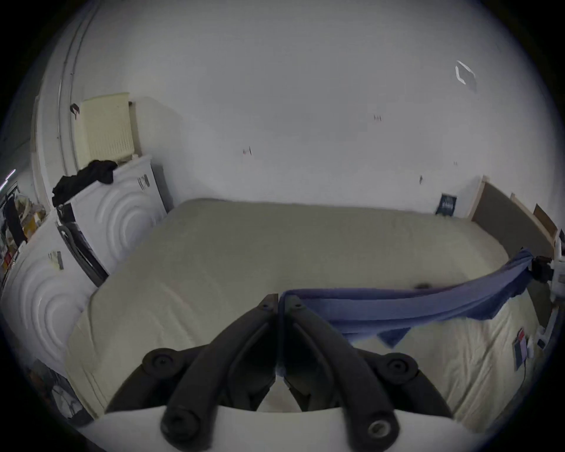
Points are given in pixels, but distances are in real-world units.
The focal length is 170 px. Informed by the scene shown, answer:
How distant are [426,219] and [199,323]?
3.578ft

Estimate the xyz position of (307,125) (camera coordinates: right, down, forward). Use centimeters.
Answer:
(11.3, -47.0, 67.9)

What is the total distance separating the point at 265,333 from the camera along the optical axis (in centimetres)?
7.6

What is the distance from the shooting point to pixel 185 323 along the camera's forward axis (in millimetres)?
322

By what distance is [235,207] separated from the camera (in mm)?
820

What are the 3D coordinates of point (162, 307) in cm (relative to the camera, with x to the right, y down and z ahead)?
(-33.5, 22.5, 34.9)

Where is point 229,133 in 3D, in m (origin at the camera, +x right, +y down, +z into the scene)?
(-0.272, -0.476, 0.741)

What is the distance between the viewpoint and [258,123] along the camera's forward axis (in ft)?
2.30

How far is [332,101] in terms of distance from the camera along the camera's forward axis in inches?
23.42

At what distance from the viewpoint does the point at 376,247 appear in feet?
1.78

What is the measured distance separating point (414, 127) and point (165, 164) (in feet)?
4.80

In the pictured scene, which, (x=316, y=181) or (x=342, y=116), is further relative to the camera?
(x=316, y=181)

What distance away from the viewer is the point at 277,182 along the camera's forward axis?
33.87 inches

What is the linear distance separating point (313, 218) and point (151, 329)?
27.90 inches

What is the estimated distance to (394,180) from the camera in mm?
748

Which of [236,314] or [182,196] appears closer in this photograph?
[236,314]

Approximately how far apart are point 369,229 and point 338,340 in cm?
66.9

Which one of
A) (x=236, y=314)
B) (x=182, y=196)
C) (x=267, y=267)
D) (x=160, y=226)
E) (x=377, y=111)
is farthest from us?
(x=182, y=196)

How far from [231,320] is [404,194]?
39.57 inches

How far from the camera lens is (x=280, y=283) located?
437mm

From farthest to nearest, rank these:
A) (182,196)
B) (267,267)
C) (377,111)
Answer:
1. (182,196)
2. (377,111)
3. (267,267)

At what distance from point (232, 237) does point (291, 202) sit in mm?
420

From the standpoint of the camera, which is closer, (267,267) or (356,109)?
(267,267)
